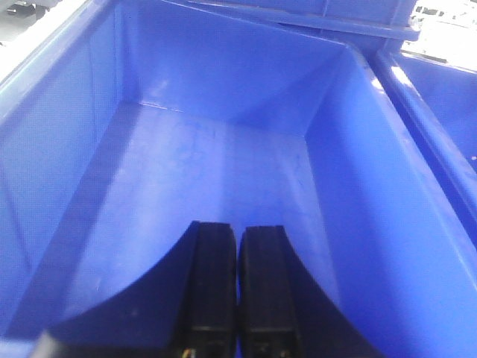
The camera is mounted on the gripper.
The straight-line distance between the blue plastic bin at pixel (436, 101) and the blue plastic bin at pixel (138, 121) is 48 centimetres.
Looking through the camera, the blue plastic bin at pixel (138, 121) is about 55 centimetres away.
